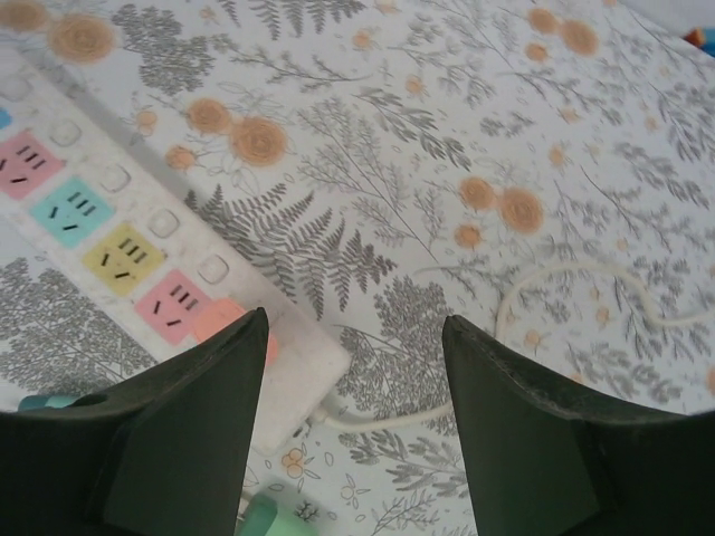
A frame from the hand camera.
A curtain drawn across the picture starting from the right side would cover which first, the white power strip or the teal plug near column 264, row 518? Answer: the teal plug
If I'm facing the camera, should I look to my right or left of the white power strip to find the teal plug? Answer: left
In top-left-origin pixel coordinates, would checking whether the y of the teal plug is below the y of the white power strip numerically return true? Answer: no
